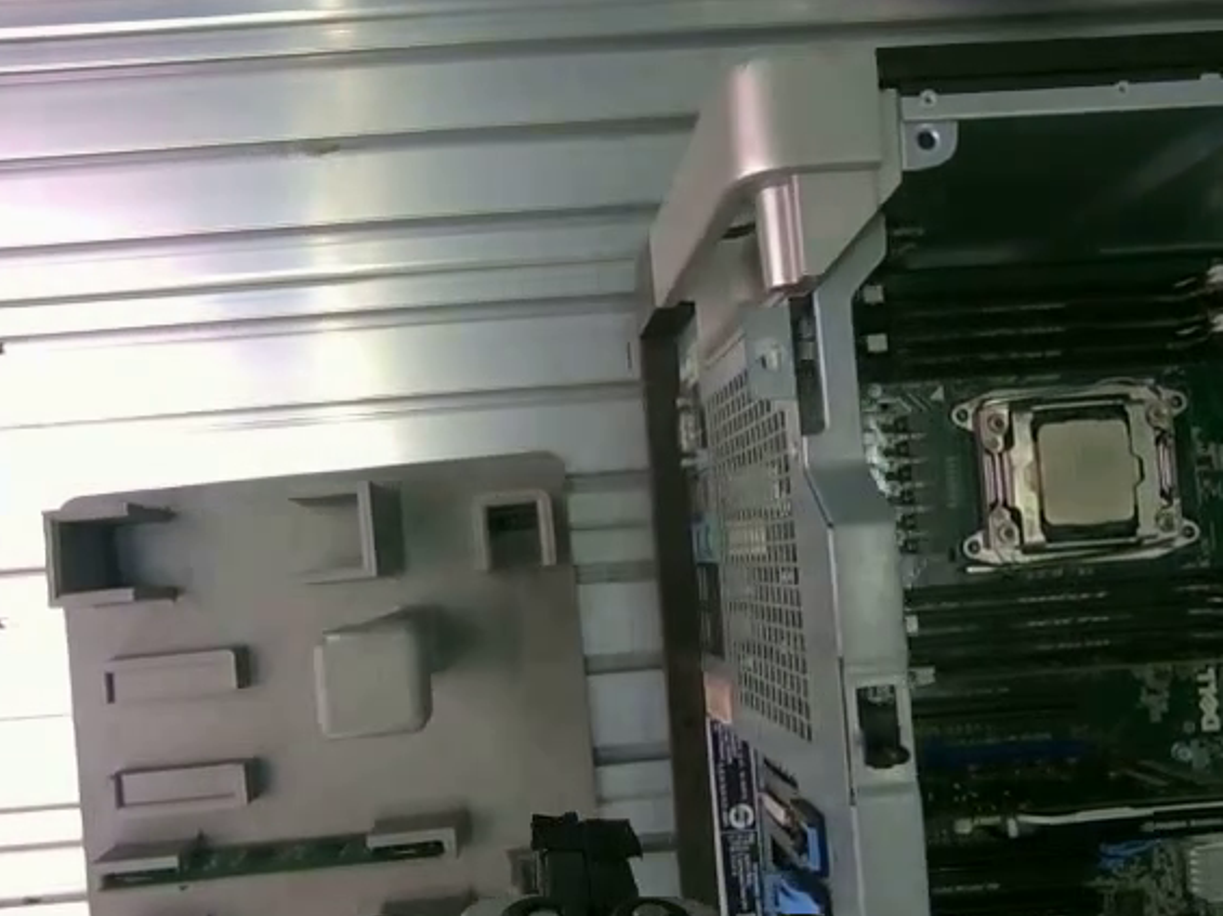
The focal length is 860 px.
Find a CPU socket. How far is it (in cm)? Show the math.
Location: (1081, 488)
Opposite edges: (984, 481), (1174, 465)
Apparent size = sqrt((1174 - 984)^2 + (481 - 465)^2) = 191 px
Actual size: about 8.2 cm
Depth = focal length * actual size / apparent size = 860 * 8.2 / 191 = 36.9 cm
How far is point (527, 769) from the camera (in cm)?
36.3
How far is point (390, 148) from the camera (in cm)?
37.8
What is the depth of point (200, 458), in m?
0.372
